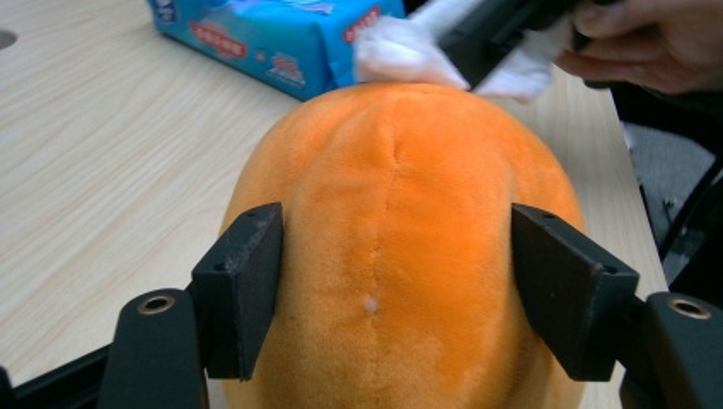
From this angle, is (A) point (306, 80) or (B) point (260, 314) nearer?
(B) point (260, 314)

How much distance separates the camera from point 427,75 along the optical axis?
0.12 m

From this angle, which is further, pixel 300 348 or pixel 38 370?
pixel 38 370

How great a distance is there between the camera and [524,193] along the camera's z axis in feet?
0.32

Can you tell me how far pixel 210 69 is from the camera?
304mm

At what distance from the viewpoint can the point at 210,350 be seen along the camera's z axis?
0.07 meters

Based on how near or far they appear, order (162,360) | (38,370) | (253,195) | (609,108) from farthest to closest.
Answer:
(609,108) → (38,370) → (253,195) → (162,360)

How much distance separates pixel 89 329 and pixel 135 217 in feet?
0.20

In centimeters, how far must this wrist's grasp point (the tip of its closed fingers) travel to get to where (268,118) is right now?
18.4

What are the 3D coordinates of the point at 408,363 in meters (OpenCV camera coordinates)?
(0.009, 0.030, 0.070)

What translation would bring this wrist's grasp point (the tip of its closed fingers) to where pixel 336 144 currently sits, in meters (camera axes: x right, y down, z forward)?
(-0.016, -0.023, -0.021)

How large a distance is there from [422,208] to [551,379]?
0.155 feet

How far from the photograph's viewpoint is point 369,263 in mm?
78

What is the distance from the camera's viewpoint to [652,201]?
1261 millimetres

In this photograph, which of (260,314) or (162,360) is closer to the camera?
(162,360)

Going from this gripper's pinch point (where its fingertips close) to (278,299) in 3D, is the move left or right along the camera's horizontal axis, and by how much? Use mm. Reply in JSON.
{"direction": "left", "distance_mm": 29}

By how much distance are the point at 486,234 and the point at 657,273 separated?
18.7cm

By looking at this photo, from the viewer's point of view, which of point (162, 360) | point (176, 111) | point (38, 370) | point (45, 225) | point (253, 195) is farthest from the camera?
point (176, 111)

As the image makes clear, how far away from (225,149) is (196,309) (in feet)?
0.63

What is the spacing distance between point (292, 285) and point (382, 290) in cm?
2.1

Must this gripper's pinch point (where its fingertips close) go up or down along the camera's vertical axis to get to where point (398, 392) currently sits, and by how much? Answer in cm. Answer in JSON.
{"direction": "down", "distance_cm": 2.7}

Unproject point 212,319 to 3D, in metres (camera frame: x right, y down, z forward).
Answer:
(-0.026, 0.020, 0.065)

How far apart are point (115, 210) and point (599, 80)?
0.891 feet

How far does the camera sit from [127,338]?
54 mm

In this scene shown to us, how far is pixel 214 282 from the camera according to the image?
6.4cm

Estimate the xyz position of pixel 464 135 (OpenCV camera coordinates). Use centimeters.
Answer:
(2.6, -1.7, 9.3)

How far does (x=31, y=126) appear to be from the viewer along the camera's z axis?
236 mm
